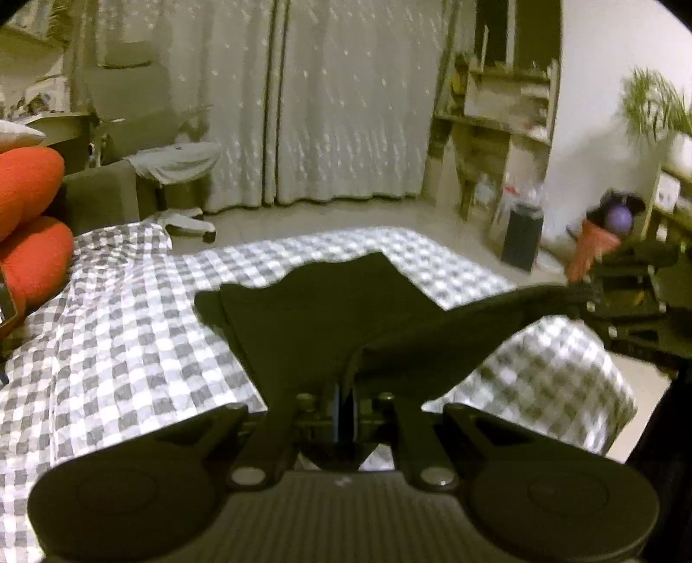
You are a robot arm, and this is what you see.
Need depth of the spot at pixel (480, 154) from the camera. A rough figure will do.
Answer:
about 81 inches
The spot at pixel (576, 437) and the spot at pixel (439, 181): which one is nearer to the camera?
Answer:
the spot at pixel (576, 437)
Can you measure the spot at pixel (115, 136) to the spot at pixel (137, 65)? A rough figure will do.
Answer:
about 19 inches
Need to know the nearer one: the spot at pixel (160, 351) or the spot at pixel (115, 136).
Answer:
the spot at pixel (160, 351)
Which is at a greater distance from the camera, the spot at pixel (137, 65) or the spot at pixel (119, 449)?
Answer:
the spot at pixel (137, 65)
